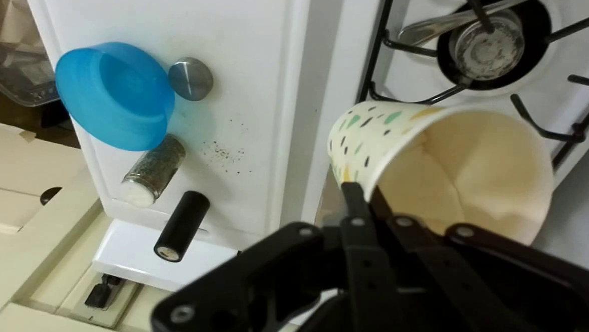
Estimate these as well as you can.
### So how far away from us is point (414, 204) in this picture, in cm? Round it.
21 cm

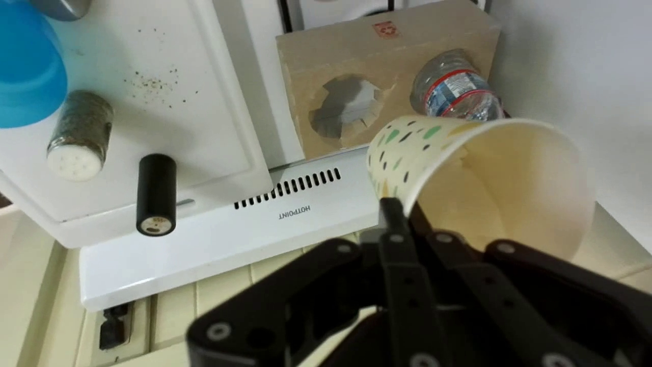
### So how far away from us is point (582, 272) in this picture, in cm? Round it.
11 cm

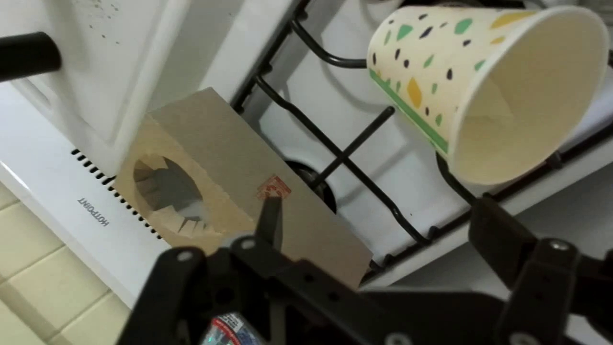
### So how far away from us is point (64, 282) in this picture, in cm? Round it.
43 cm

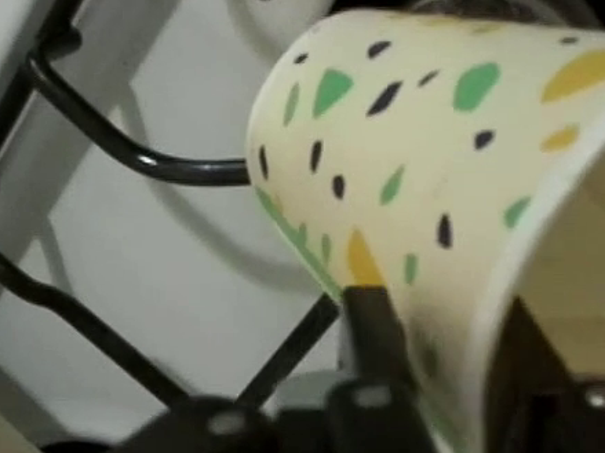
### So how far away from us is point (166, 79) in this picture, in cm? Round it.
31 cm

